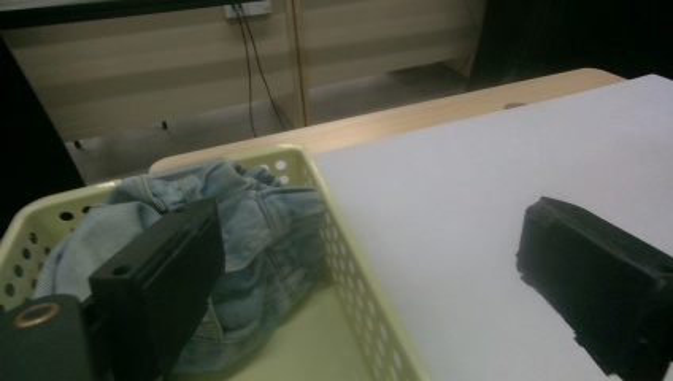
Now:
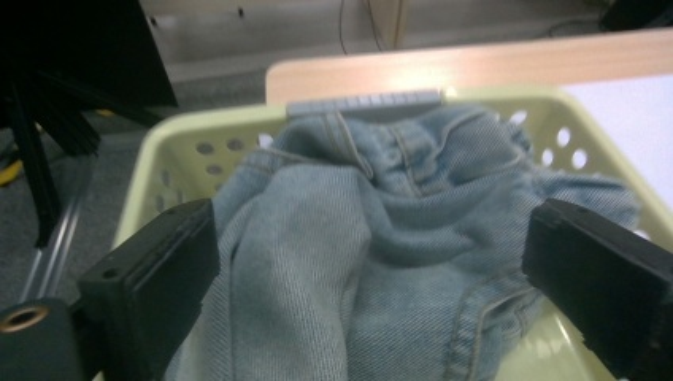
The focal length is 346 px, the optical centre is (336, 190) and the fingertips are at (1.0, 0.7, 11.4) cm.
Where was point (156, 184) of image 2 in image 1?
[22, 242]
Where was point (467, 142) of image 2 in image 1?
[215, 179]
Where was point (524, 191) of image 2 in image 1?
[249, 200]
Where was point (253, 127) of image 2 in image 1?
[99, 196]
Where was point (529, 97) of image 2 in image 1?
[281, 151]
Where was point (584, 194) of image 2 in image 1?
[284, 196]
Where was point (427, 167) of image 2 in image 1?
[197, 197]
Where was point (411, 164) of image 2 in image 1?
[189, 198]
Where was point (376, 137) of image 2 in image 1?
[171, 187]
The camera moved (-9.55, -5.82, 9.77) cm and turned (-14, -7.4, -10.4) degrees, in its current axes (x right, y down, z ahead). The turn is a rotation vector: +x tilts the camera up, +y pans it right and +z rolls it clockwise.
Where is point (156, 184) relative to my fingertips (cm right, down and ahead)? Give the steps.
Match in image 1: (22, 242)
Lens distortion: small
Without the rotation = (22, 242) rotated by (14, 7.4, 10.4) degrees = (96, 108)
Disparity in y = 108 - 184 = -76 px
Pixels from centre = 108 - 190 = -82 px
Depth = (focal length * move down - pixels from centre * move ahead) / disparity = (346 * (-5.82) - (-82) * 9.77) / (-76) = (-2013.72 - (-801.14)) / (-76) = -1212.58 / (-76) = 16.0 cm
Right of the camera = (x - centre x) * depth / focal length = (156 - 336) * 16.0 / 346 = -8.3 cm
Down from the camera = (y - centre y) * depth / focal length = (184 - 190) * 16.0 / 346 = -0.3 cm
From the fingertips = (right, down, depth) - fingertips = (-8.3, -0.3, 16.0) - (1.0, 0.7, 11.4) = (-9.3, -1.0, 4.6) cm
Is that point where the fingertips would close? no
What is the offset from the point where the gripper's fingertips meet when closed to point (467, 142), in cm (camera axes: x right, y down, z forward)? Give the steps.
Match in image 1: (215, 179)
Lens distortion: small
Without the rotation = (215, 179) rotated by (14, 7.4, 10.4) degrees = (271, 76)
Disparity in x = 271 - 467 = -196 px
Pixels from centre = 271 - 336 = -65 px
Depth = (focal length * move right - pixels from centre * move ahead) / disparity = (346 * (-9.55) - (-65) * 9.77) / (-196) = (-3304.3 - (-635.05)) / (-196) = -2669.25 / (-196) = 13.6 cm
Right of the camera = (x - centre x) * depth / focal length = (467 - 336) * 13.6 / 346 = 5.1 cm
Down from the camera = (y - centre y) * depth / focal length = (142 - 190) * 13.6 / 346 = -1.9 cm
From the fingertips = (right, down, depth) - fingertips = (5.1, -1.9, 13.6) - (1.0, 0.7, 11.4) = (4.1, -2.6, 2.2) cm
Is that point where the fingertips would close? no
